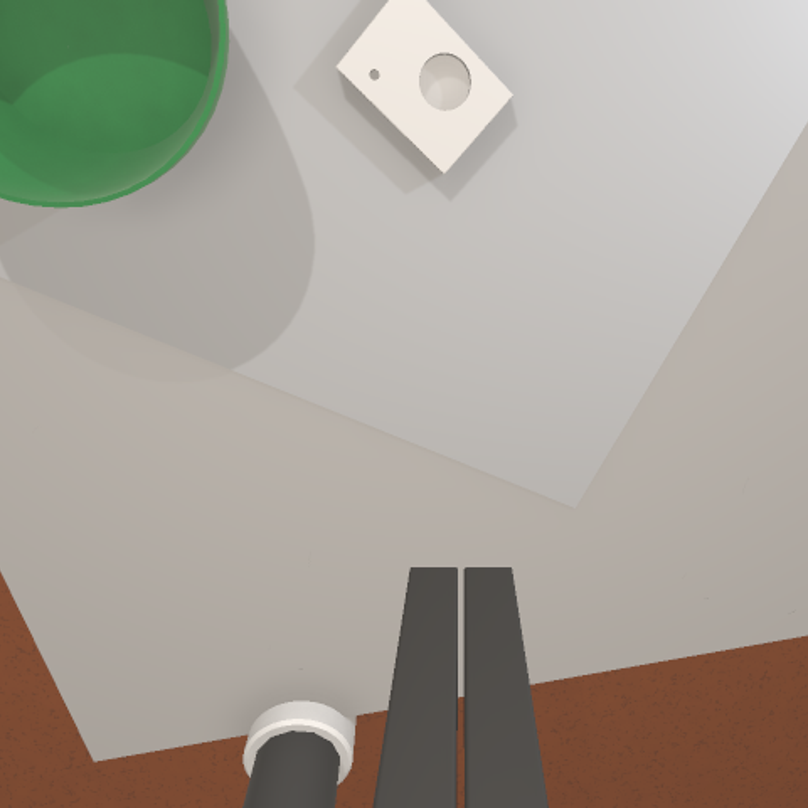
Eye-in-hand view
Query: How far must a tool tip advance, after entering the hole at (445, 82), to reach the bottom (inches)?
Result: 0.3 inches.
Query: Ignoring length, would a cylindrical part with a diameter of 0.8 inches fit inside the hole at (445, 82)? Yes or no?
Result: Yes.
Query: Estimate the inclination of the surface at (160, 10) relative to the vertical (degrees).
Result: 90°.
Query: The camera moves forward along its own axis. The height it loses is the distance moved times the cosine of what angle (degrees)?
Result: 21°.
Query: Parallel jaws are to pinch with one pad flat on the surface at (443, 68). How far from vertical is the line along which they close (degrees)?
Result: 0°.
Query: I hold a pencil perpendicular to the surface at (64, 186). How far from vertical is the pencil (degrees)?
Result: 74°.
